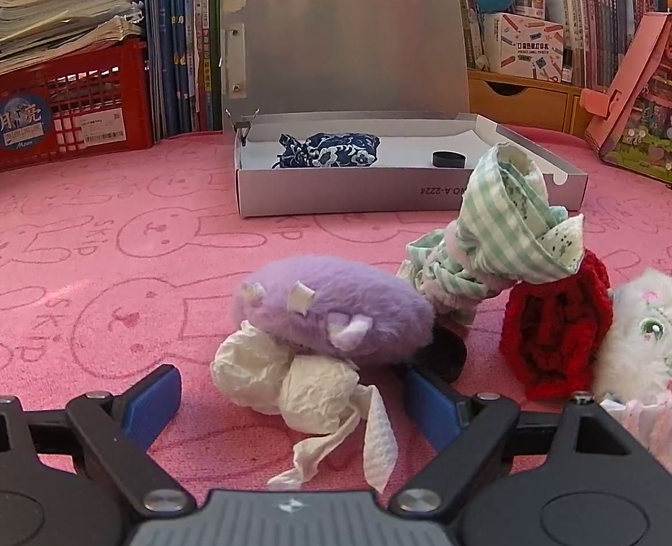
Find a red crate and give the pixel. (36, 106)
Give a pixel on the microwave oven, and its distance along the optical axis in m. This photo doesn't show any microwave oven.
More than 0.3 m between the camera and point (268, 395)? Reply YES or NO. NO
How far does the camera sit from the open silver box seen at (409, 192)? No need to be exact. The depth is 0.31 m.
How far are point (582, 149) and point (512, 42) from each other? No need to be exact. 0.19 m or so.
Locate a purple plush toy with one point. (337, 313)
